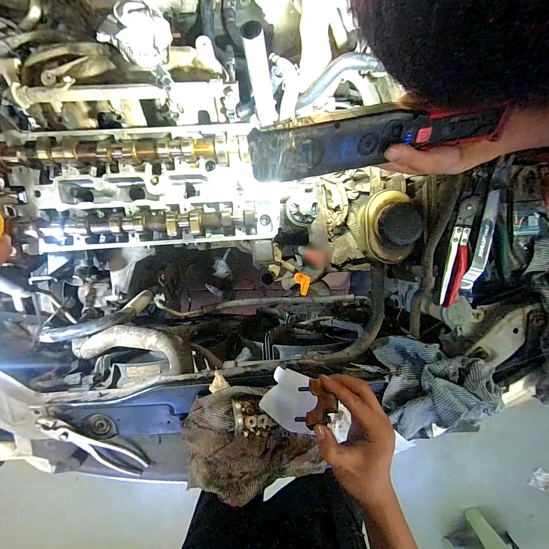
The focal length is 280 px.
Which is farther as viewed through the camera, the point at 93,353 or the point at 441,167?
the point at 93,353

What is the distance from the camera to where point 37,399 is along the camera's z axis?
0.47 m

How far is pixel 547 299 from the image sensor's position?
1.433 ft

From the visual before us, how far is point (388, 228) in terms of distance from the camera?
1.424ft

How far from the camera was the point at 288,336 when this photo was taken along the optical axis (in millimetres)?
680

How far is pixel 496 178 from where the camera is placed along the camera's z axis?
0.43 meters

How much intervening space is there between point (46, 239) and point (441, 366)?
0.69 meters

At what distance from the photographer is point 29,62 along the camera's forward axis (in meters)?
0.48

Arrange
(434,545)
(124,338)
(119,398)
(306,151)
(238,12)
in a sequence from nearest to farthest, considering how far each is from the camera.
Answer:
(306,151) → (119,398) → (124,338) → (238,12) → (434,545)

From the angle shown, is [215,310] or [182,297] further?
[182,297]

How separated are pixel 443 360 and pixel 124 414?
21.60 inches

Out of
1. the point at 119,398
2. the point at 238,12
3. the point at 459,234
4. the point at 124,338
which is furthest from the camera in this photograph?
the point at 238,12

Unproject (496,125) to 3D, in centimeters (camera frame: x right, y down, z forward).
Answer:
(25.7, -17.2, 31.9)

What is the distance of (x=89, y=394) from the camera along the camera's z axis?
0.48m

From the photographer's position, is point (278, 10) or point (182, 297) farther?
point (182, 297)

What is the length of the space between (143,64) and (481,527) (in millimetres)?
1941

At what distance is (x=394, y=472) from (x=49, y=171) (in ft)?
6.12

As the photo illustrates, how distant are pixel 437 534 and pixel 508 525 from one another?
398mm

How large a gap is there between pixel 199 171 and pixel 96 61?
247 mm

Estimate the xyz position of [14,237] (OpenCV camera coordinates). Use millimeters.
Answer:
(-430, -62, 457)

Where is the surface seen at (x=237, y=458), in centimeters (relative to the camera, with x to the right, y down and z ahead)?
(-6.2, 31.3, 47.0)

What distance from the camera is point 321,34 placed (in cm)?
47.1

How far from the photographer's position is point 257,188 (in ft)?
1.76
